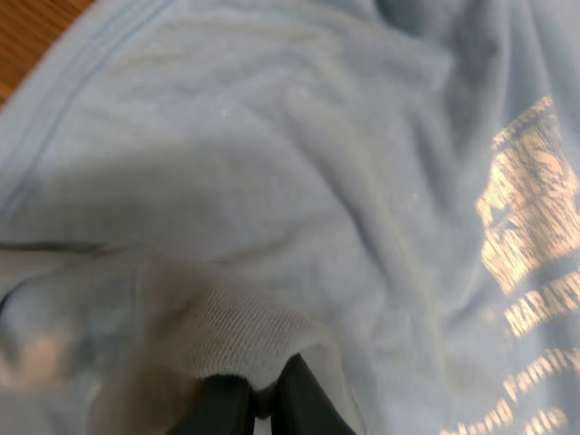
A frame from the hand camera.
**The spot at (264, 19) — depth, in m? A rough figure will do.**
0.16

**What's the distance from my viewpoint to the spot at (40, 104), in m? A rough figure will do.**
0.14

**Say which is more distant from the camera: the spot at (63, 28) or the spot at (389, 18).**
spot at (389, 18)

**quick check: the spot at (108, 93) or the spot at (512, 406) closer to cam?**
spot at (108, 93)

